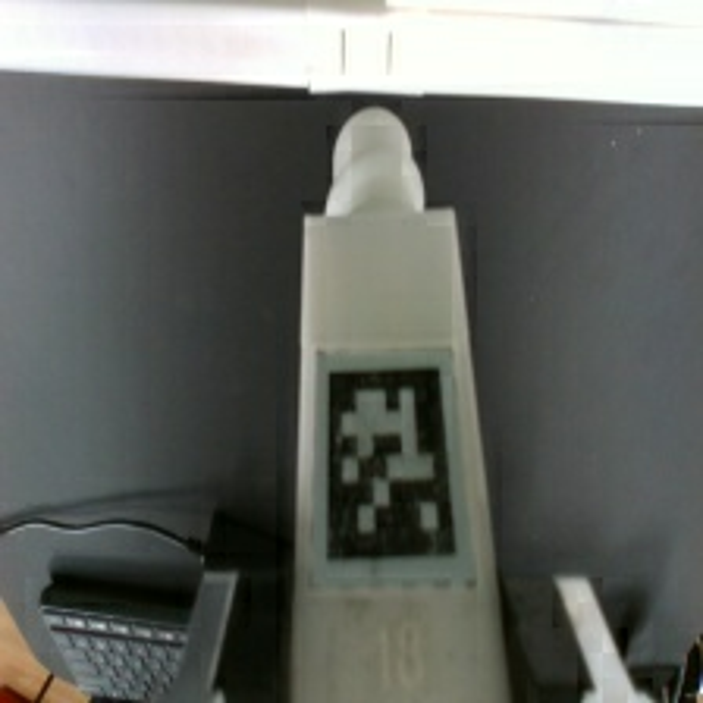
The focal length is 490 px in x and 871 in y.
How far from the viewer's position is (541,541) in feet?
1.38

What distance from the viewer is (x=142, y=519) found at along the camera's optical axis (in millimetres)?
430

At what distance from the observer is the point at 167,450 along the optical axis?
389 millimetres

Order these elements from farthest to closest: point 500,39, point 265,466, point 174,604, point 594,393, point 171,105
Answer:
point 174,604, point 265,466, point 594,393, point 171,105, point 500,39

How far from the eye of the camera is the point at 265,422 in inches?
14.51

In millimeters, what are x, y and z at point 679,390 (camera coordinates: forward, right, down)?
(335, 217, 17)

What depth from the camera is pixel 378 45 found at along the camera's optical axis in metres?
0.21

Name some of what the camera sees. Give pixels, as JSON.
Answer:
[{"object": "leg", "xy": [387, 378]}]

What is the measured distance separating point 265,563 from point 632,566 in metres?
0.32

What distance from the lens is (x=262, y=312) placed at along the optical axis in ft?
1.06

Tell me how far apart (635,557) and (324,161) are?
13.21 inches

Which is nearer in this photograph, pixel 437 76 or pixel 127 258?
pixel 437 76

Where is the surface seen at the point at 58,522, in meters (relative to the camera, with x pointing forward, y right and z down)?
(0.438, -0.263, 0.088)

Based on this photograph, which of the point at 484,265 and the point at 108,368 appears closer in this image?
the point at 484,265

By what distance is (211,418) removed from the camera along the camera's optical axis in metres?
0.37

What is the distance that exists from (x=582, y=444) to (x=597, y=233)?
11.3 centimetres

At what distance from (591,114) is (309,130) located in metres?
0.14

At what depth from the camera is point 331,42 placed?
0.694 feet
